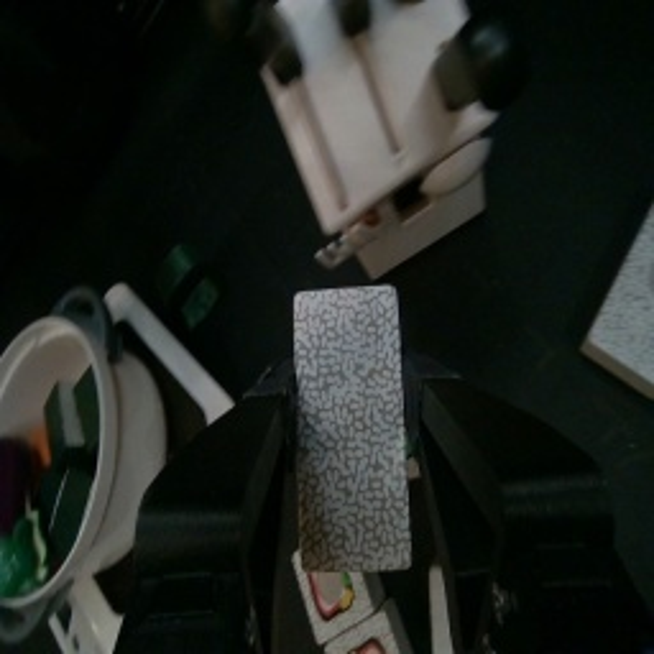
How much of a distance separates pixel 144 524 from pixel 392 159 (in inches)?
4.81

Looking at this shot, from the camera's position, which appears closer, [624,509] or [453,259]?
[624,509]

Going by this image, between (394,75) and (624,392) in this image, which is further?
(624,392)

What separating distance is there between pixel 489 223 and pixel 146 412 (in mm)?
226

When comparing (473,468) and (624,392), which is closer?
(473,468)

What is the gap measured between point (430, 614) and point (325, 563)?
11.5 cm

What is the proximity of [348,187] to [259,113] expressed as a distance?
220 mm

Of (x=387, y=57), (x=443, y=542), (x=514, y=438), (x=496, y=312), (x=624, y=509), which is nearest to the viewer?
(x=514, y=438)

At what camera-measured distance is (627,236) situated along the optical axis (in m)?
0.21

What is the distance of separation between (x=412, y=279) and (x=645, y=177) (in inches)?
4.97

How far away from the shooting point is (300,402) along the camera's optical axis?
0.13 m

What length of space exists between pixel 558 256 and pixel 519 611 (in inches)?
7.41

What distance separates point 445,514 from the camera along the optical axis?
109 mm

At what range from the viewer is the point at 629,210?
208 millimetres

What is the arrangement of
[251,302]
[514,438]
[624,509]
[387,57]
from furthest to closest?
[251,302]
[624,509]
[387,57]
[514,438]

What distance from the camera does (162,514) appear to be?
71 mm

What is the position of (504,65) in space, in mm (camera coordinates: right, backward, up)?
(48, -108, 53)

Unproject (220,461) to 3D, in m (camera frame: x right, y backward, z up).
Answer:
(-0.022, -0.083, -0.021)

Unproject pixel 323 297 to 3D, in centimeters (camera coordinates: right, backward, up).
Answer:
(-0.1, -13.2, 0.8)

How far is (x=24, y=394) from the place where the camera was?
0.27 metres

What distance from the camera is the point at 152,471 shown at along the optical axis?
24.9 centimetres

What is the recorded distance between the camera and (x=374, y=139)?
0.15m

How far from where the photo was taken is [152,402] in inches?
10.14
